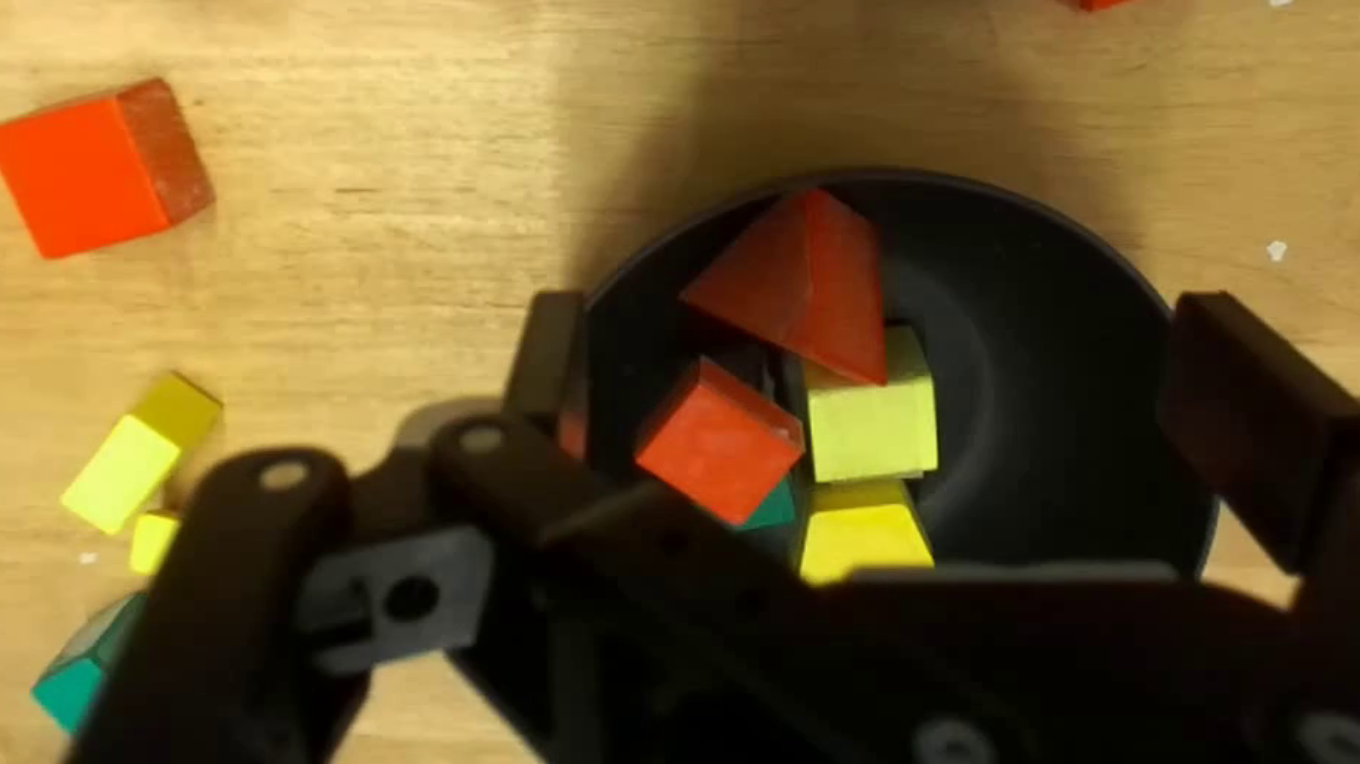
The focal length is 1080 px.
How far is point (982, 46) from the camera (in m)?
0.29
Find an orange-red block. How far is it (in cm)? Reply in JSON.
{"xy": [719, 444], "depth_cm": 26.4}
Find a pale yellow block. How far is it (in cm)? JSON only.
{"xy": [874, 431], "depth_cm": 28.9}
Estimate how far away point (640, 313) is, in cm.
29.1
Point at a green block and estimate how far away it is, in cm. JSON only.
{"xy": [774, 504], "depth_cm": 29.0}
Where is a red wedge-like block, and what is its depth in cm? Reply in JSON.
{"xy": [810, 284], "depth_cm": 26.5}
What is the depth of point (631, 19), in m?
0.29
